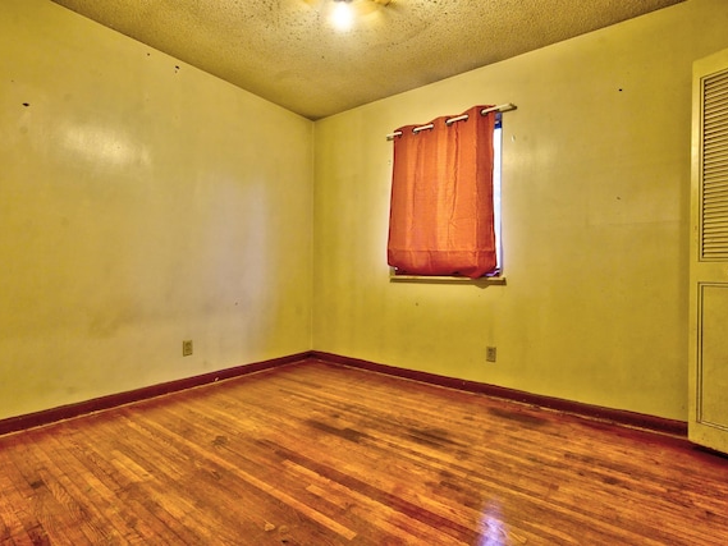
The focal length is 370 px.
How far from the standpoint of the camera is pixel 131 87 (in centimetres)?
259

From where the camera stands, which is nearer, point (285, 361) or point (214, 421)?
point (214, 421)

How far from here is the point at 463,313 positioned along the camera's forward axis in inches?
116

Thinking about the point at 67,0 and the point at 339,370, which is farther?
the point at 339,370

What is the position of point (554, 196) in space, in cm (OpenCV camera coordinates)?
(132, -53, 256)

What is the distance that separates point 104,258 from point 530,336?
296 cm

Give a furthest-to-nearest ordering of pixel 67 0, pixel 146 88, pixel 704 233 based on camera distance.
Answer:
pixel 146 88, pixel 67 0, pixel 704 233

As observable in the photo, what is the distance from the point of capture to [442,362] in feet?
10.1

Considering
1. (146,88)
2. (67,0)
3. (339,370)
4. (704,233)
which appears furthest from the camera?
(339,370)

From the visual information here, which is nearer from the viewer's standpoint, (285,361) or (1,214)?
(1,214)

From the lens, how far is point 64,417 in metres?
2.29

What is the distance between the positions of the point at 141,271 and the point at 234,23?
1.78 m

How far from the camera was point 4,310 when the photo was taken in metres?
2.09

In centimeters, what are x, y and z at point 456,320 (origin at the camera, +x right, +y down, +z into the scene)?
(75, 38, 299)

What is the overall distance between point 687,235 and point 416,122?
2.11 m

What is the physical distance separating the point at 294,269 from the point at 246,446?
210 cm

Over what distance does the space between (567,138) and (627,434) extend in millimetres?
1892

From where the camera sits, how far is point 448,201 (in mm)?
2961

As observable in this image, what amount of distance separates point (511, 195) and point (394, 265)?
3.67 ft

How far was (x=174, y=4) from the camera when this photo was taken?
7.31 feet

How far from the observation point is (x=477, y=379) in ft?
9.42

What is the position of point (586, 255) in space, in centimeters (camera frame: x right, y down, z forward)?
(147, -12, 244)

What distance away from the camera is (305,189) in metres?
3.93
